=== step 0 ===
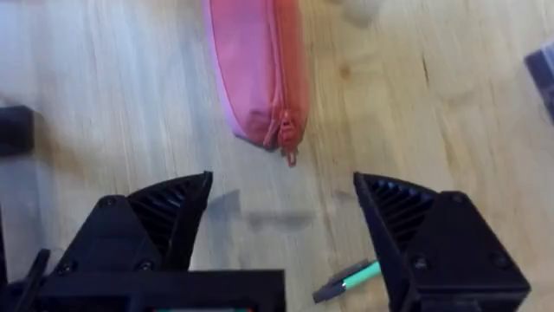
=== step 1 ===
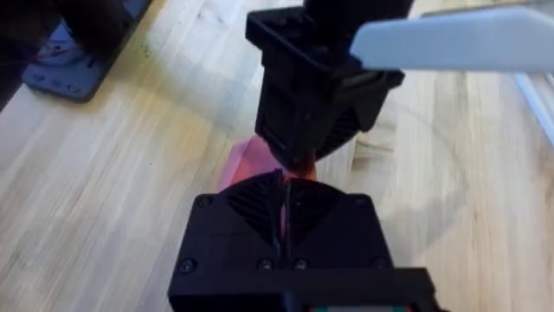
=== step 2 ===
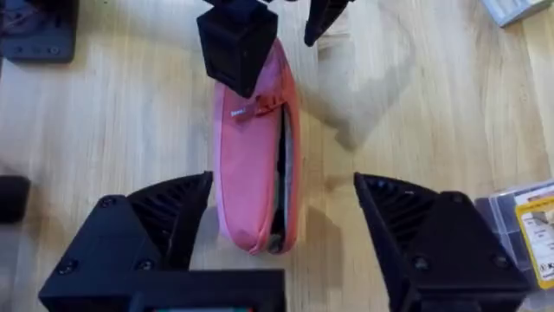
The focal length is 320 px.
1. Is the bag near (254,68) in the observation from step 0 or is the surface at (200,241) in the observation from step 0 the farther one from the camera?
the surface at (200,241) in the observation from step 0
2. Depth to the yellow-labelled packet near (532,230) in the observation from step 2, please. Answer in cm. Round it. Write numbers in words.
thirty-seven centimetres
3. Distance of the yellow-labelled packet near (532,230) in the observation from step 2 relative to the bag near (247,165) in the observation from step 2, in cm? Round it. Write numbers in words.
thirty-four centimetres
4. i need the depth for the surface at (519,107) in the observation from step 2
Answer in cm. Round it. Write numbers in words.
forty-four centimetres
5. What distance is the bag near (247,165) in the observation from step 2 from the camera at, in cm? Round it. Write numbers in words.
thirty centimetres
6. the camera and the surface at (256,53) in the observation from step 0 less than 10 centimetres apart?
no
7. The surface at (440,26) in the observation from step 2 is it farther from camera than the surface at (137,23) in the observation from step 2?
yes
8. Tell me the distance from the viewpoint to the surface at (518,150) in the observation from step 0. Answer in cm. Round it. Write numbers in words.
thirty-three centimetres
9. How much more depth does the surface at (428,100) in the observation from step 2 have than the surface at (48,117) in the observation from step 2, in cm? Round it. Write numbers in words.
eight centimetres
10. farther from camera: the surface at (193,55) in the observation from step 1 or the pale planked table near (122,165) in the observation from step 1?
the surface at (193,55) in the observation from step 1
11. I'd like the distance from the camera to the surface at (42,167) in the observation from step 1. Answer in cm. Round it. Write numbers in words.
thirty centimetres
